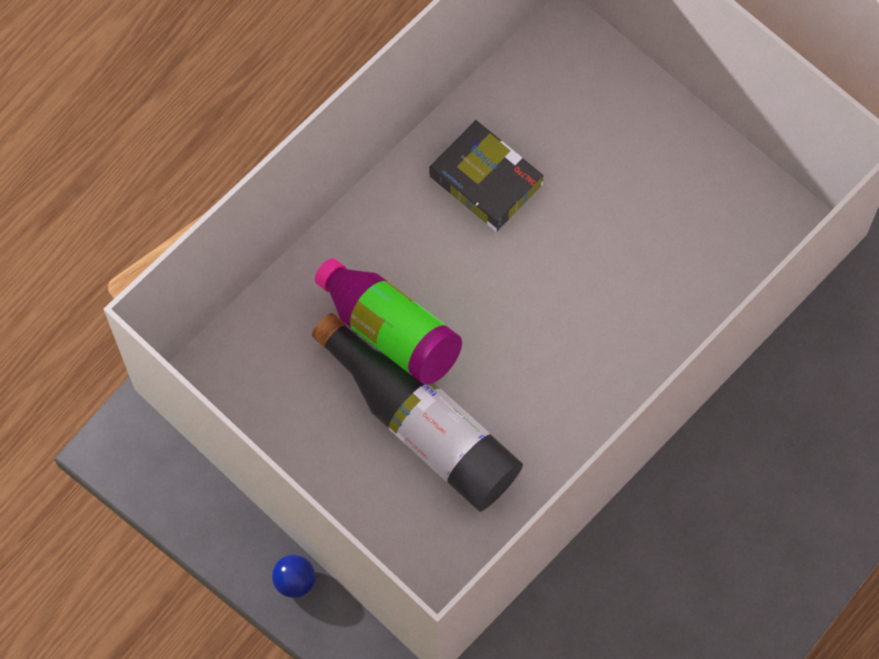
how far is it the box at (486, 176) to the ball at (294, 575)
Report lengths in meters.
roughly 0.4 m
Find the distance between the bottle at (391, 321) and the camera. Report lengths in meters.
2.2 m or so.
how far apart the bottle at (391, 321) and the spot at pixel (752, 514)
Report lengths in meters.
Around 0.4 m.
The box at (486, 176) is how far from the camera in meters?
Roughly 2.4 m.
